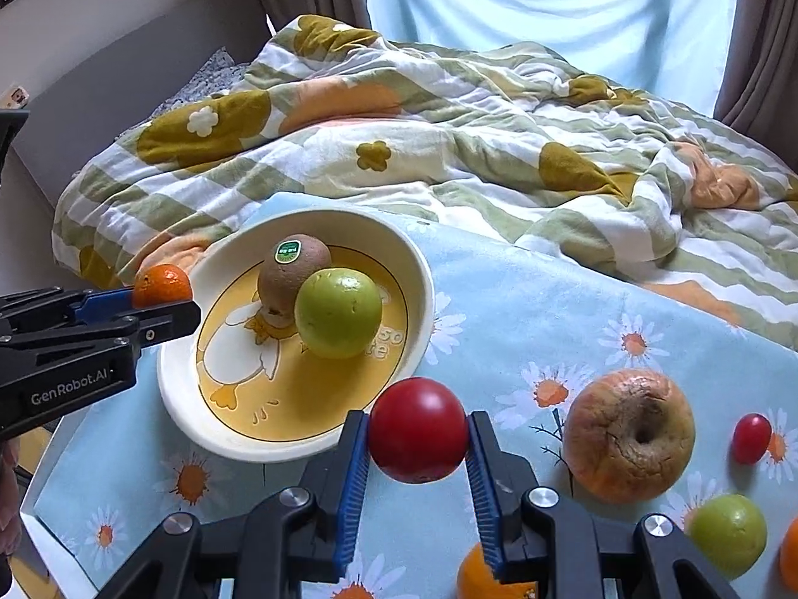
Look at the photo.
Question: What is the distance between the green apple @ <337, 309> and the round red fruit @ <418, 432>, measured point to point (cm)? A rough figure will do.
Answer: Just about 13 cm.

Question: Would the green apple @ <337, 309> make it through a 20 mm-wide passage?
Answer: no

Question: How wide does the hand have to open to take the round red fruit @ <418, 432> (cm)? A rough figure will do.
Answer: Around 3 cm across.

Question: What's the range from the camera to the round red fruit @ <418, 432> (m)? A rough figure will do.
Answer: 0.10 m from the camera.

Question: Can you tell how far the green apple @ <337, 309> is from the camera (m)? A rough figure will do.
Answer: 0.21 m from the camera.

